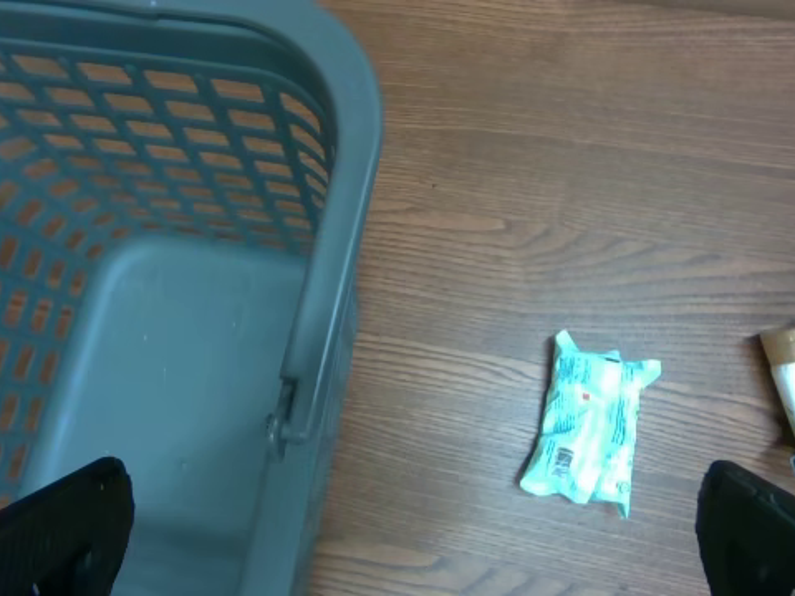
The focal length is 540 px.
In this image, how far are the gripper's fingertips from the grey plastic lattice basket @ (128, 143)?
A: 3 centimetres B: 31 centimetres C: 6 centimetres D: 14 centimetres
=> B
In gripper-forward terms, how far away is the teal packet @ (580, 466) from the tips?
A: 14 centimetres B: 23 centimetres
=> B
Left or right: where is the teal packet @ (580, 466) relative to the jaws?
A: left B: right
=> B
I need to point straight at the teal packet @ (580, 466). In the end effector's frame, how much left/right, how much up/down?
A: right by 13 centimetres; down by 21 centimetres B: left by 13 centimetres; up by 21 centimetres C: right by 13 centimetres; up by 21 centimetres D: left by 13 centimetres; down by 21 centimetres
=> A
